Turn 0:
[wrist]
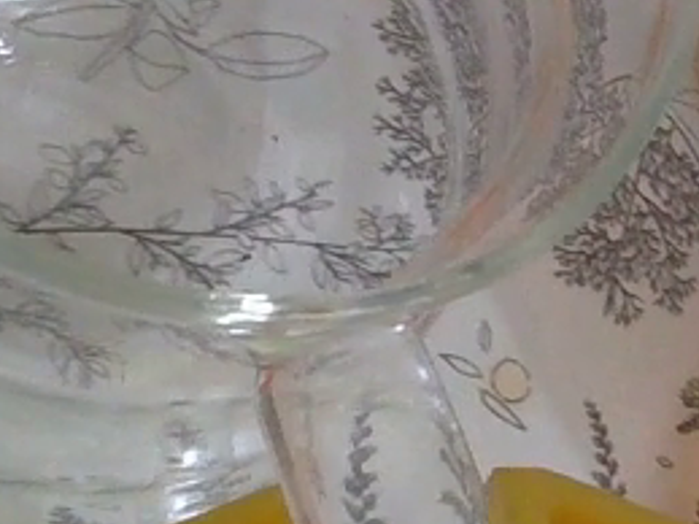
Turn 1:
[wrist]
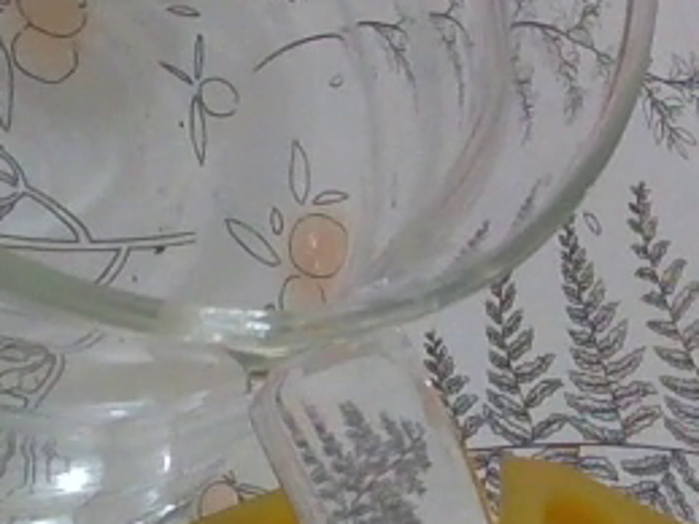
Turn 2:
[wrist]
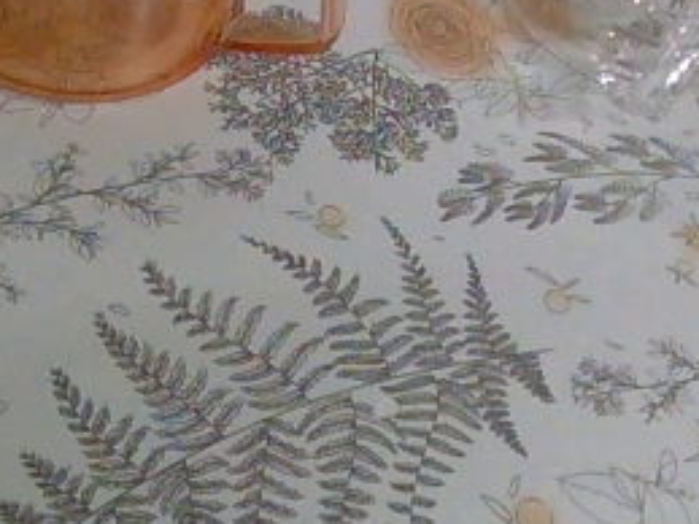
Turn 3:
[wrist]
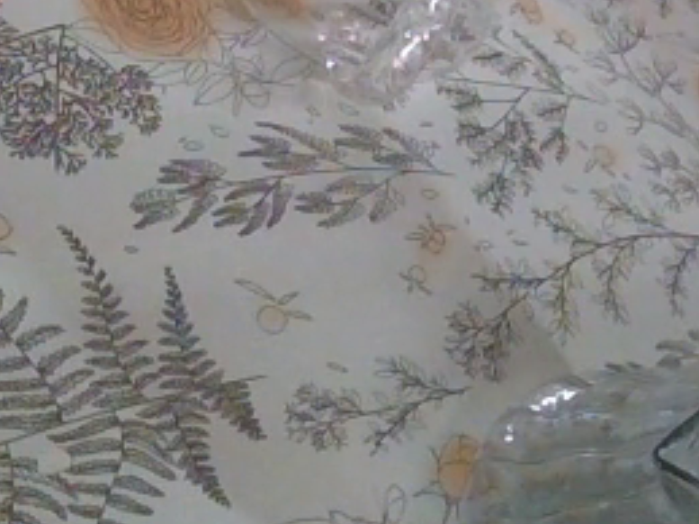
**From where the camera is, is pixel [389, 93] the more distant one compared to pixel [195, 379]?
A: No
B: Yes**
B

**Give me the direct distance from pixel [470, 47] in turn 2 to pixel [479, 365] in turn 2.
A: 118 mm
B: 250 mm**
A

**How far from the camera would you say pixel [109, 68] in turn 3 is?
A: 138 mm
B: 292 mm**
B

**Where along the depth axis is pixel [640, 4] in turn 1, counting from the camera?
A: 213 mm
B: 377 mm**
A

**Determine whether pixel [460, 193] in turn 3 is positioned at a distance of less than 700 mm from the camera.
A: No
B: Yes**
B

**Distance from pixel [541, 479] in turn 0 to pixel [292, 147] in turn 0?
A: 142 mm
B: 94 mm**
B

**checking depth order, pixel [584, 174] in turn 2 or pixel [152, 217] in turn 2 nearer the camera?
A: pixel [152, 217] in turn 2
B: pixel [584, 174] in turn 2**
A

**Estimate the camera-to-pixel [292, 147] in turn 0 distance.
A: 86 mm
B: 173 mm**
B

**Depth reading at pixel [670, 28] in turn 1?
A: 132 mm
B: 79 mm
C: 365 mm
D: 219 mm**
D

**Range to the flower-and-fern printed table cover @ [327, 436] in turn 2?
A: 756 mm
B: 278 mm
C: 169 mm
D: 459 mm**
B

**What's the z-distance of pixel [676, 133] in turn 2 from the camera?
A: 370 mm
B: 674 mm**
A

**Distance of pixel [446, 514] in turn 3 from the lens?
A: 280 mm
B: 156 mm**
A

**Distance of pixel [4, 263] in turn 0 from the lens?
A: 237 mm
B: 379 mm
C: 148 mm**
C

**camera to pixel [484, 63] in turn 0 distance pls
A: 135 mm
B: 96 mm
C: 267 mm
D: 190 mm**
D

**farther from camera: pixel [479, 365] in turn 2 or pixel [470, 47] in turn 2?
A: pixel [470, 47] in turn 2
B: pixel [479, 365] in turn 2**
A

